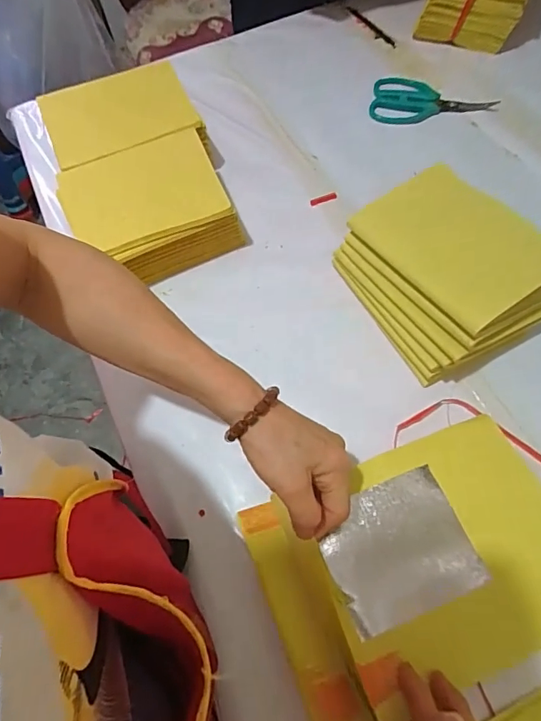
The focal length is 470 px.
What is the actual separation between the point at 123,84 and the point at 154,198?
15.7 centimetres

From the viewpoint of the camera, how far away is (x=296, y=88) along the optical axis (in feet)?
2.09

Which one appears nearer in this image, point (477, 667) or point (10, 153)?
point (477, 667)

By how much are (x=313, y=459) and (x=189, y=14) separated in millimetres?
1200

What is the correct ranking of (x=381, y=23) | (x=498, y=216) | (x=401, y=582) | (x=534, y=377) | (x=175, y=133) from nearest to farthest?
(x=401, y=582) < (x=498, y=216) < (x=175, y=133) < (x=534, y=377) < (x=381, y=23)

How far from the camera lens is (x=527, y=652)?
0.35m

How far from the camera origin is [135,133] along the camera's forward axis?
1.598 ft

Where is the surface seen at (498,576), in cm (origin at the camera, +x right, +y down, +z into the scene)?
(16.7, 15.9, 37.5)

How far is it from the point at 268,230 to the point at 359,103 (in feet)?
0.79

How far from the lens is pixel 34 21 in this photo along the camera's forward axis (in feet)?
3.52

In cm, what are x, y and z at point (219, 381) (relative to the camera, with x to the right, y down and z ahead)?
(-3.6, 1.3, 32.3)

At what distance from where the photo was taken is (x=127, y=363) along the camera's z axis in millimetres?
339

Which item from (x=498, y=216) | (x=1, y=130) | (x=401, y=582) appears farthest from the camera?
(x=1, y=130)

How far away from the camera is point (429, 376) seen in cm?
43.7

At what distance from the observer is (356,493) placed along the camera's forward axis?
0.39 meters

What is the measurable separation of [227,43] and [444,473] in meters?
0.68

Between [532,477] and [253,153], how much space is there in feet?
1.59

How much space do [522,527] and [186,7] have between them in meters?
1.29

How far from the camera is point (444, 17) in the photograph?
646 millimetres

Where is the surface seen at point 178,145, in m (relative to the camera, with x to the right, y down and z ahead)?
(-0.102, -0.236, 0.495)

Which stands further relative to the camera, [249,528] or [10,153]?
[10,153]

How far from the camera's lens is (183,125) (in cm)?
49.5

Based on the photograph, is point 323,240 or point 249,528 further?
point 323,240
